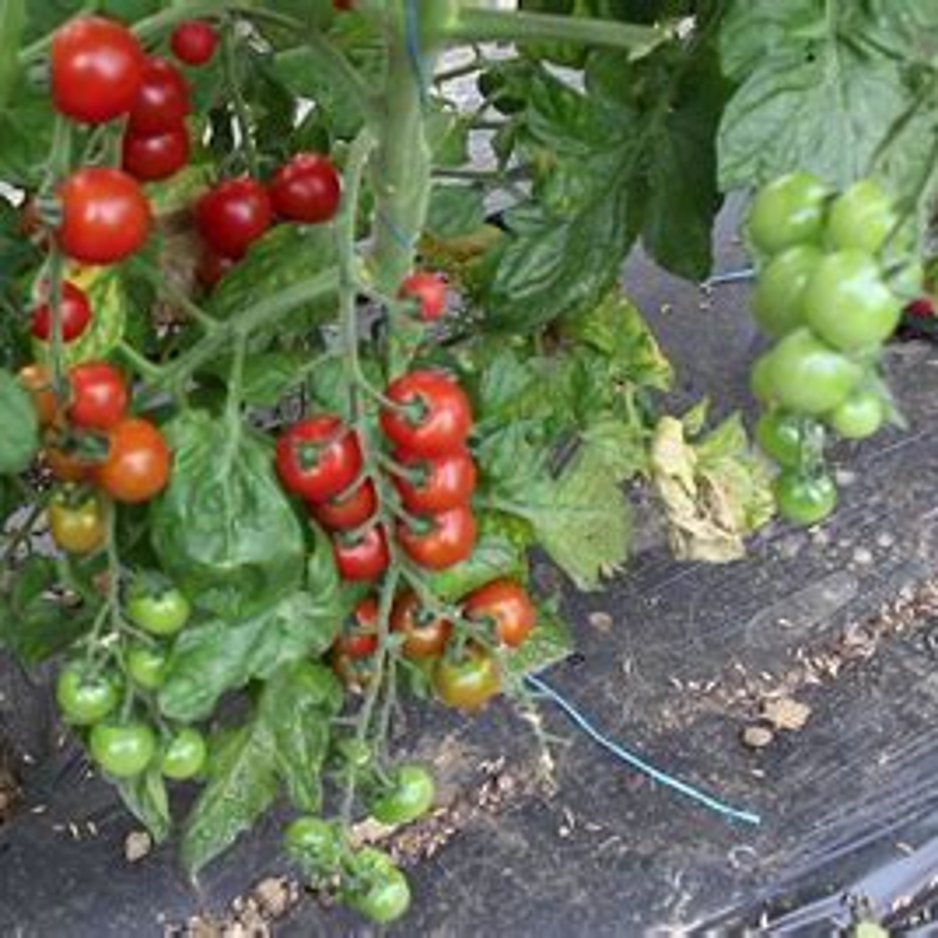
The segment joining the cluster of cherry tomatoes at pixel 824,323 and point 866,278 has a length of 0.7 inches.
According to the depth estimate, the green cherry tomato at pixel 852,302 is 26.4 inches from the camera.
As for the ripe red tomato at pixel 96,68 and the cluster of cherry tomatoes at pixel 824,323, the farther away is the ripe red tomato.
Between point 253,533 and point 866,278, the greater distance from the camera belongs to point 253,533.
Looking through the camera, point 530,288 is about 40.1 inches away.
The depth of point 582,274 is 40.0 inches.
